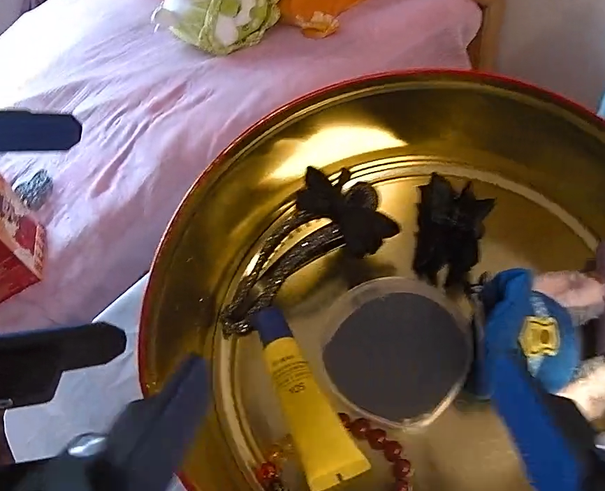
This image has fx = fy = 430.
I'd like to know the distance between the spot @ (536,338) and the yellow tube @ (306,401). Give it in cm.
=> approx 10.9 cm
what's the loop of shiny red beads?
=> a beaded bracelet
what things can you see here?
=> gold tray, yellow tube, red bead bracelet, black hair clip, round dark-topped container, plush toys, bed
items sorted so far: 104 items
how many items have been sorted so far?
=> 104 items have been sorted so far.
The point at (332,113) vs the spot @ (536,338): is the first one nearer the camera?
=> Nope
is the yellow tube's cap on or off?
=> the blue cap is on the tube.
